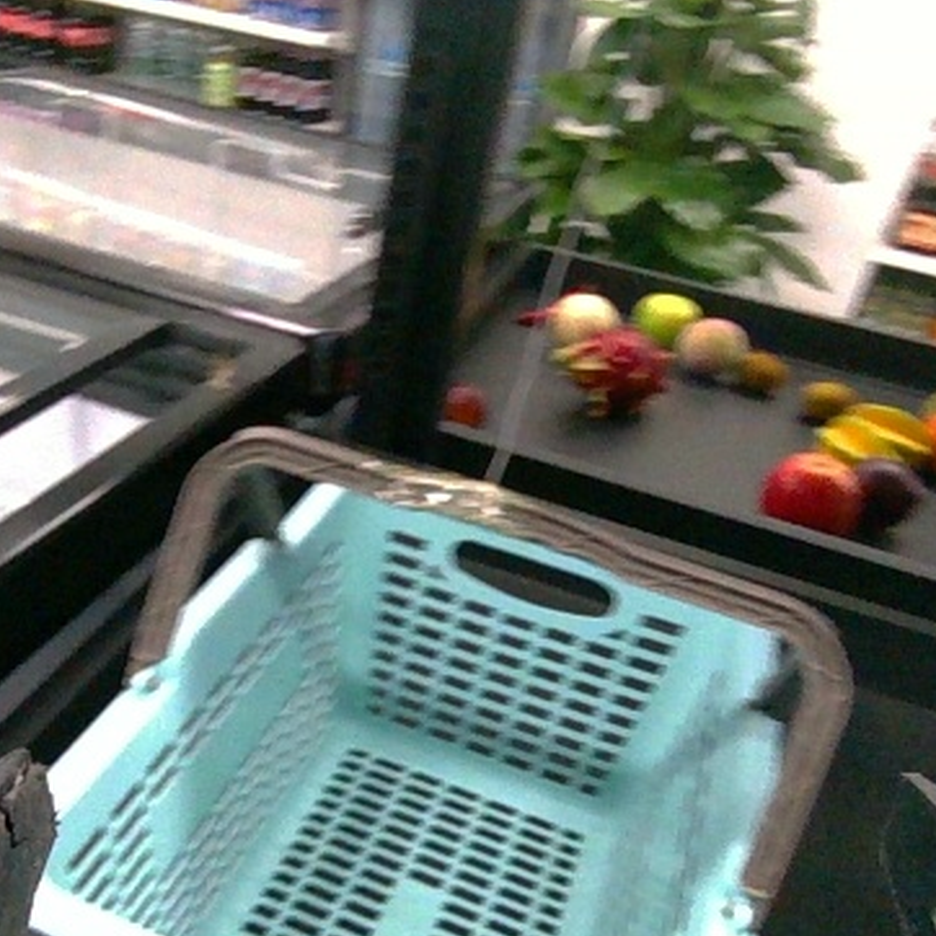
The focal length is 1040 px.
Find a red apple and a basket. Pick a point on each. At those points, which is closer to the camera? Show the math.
Red apple: at (813, 489), depth: about 106.3 cm
Basket: at (433, 808), depth: about 69.5 cm
Comparison: 69.5 < 106.3
Closer: basket
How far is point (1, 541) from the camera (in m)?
0.608
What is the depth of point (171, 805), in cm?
50.2
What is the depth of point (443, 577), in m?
0.669
